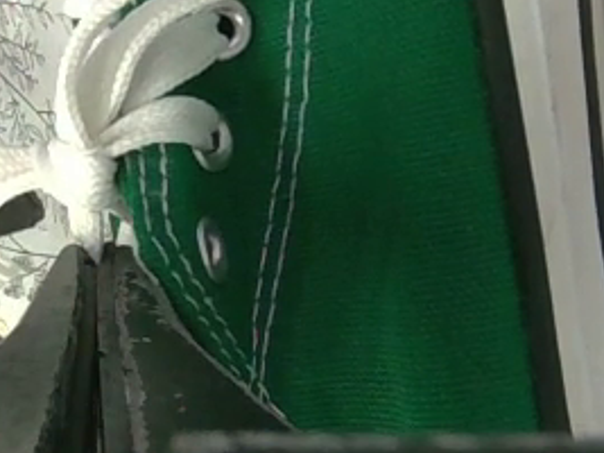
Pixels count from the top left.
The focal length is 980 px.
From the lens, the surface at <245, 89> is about 5.6 inches away.
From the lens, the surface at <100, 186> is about 5.3 inches away.
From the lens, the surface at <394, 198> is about 5.4 inches away.
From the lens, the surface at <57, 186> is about 5.4 inches away.
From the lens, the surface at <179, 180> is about 5.8 inches away.
